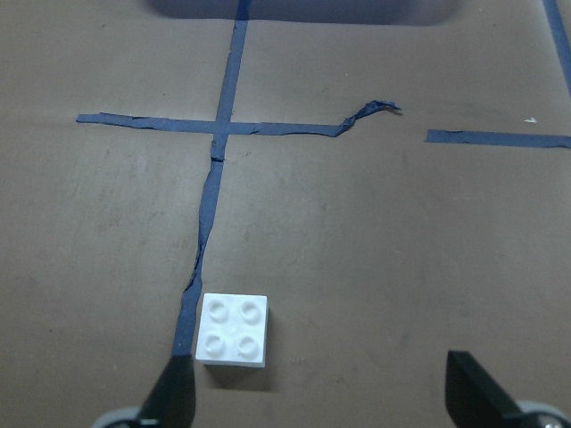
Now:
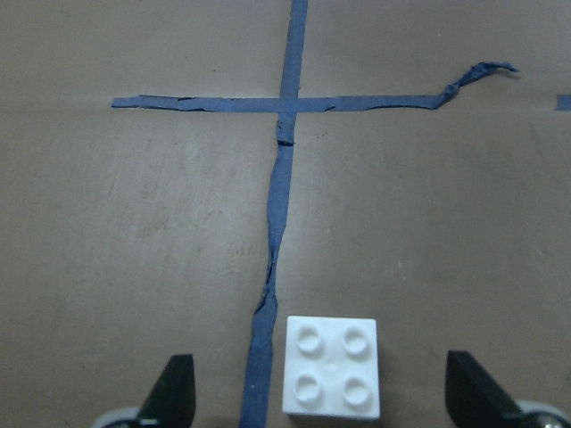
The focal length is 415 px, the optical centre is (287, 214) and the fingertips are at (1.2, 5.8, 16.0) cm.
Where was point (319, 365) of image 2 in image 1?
[223, 327]
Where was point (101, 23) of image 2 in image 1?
[68, 45]
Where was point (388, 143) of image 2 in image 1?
[297, 162]
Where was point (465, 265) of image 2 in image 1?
[341, 258]
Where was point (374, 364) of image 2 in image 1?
[262, 327]
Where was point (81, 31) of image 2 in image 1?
[51, 51]
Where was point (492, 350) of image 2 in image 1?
[353, 319]
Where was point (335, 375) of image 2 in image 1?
[234, 334]
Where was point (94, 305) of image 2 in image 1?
[59, 284]
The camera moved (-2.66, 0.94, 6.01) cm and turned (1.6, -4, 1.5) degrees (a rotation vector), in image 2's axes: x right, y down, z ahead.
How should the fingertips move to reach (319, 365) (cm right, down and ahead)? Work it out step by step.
Match in image 1: (223, 327)
Lens distortion: small
Without the rotation = (223, 327) rotated by (-1.6, 4, -1.5) degrees = (255, 340)
Shift in x = 255 − 319 = -64 px
Pixels from centre = 255 − 287 = -32 px
Depth = (focal length × move right − pixels from centre × move ahead) ÷ shift = (415 × (-2.66) − (-32) × 6.01) ÷ (-64) = (-1103.9 − (-192.32)) ÷ (-64) = -911.58 ÷ (-64) = 14.2 cm
Right of the camera = (x − centre x) × depth ÷ focal length = (319 − 287) × 14.2 ÷ 415 = 1.1 cm
Down from the camera = (y − centre y) × depth ÷ focal length = (365 − 214) × 14.2 ÷ 415 = 5.2 cm
Offset = (right, down, depth) − fingertips = (1.1, 5.2, 14.2) − (1.2, 5.8, 16.0) = (-0.1, -0.6, -1.8) cm
Between the fingers? yes
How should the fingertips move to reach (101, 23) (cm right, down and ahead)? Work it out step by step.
Match in image 1: (68, 45)
Lens distortion: small
Without the rotation = (68, 45) rotated by (-1.6, 4, -1.5) degrees = (102, 69)
Shift in y = 69 − 23 = 46 px
Pixels from centre = 69 − 214 = -145 px
Depth = (focal length × move down − pixels from centre × move ahead) ÷ shift = (415 × 0.94 − (-145) × 6.01) ÷ 46 = (390.1 − (-871.45)) ÷ 46 = 1261.55 ÷ 46 = 27.4 cm
Right of the camera = (x − centre x) × depth ÷ focal length = (101 − 287) × 27.4 ÷ 415 = -12.3 cm
Down from the camera = (y − centre y) × depth ÷ focal length = (23 − 214) × 27.4 ÷ 415 = -12.6 cm
Offset = (right, down, depth) − fingertips = (-12.3, -12.6, 27.4) − (1.2, 5.8, 16.0) = (-13.5, -18.4, 11.4) cm
Between the fingers? no
